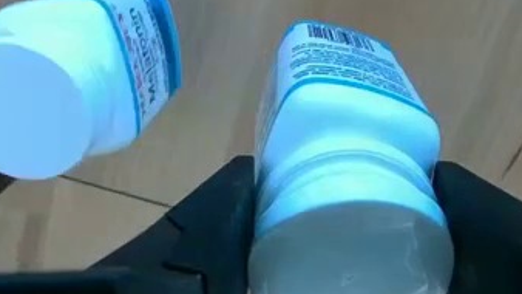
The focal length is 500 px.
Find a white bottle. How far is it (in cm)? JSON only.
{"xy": [351, 256], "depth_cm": 8.6}
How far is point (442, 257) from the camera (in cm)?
8.6
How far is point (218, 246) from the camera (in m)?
0.069
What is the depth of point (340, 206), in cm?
8.2
